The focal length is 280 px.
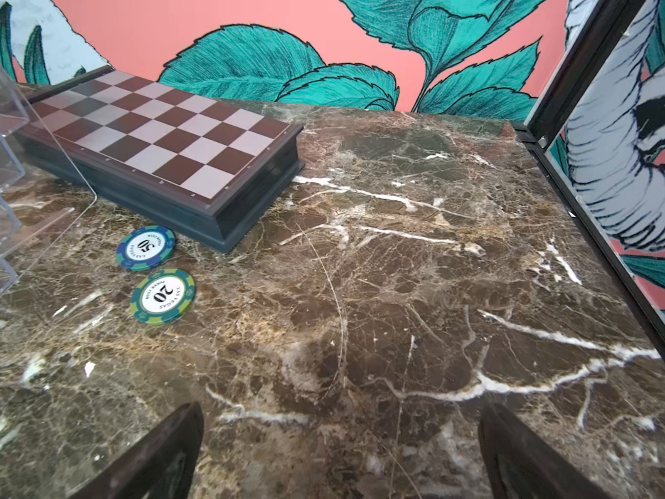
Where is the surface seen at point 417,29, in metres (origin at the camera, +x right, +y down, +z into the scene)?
(0.103, -0.247, 0.343)

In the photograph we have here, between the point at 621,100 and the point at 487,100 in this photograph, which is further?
the point at 487,100

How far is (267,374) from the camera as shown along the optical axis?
0.539 feet

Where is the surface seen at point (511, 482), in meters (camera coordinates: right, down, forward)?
(0.051, 0.062, 0.077)

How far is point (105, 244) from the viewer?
218mm

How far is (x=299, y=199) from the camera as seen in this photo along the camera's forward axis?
0.843 feet

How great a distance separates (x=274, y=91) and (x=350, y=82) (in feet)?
0.353

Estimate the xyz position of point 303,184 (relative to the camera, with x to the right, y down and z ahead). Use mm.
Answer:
(-27, -57, 270)

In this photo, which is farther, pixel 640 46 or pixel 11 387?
pixel 640 46

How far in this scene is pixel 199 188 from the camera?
0.672 ft

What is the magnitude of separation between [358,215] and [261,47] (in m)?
0.268

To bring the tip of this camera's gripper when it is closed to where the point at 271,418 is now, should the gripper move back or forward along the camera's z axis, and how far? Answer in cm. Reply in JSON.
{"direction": "forward", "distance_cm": 5.8}

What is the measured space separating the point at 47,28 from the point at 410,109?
473 mm

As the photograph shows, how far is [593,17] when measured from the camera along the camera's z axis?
0.315m

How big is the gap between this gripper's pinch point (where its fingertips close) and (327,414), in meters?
0.068

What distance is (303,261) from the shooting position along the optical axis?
0.215 m

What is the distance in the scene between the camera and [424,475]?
137mm

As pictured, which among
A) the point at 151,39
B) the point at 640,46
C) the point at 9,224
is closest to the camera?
the point at 9,224

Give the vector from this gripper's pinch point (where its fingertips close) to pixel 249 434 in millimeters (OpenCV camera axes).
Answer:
(-45, 38, 53)

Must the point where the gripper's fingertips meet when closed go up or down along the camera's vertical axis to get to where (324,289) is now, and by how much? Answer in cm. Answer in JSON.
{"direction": "up", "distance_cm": 2.6}

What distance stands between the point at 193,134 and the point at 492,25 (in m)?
0.357

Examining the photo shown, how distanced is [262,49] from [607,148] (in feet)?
1.399

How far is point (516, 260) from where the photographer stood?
224 mm

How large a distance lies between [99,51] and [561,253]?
570mm

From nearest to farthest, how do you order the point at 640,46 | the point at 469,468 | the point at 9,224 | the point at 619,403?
the point at 469,468 < the point at 619,403 < the point at 9,224 < the point at 640,46

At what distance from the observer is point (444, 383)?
164 millimetres

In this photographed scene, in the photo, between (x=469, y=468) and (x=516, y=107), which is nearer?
(x=469, y=468)
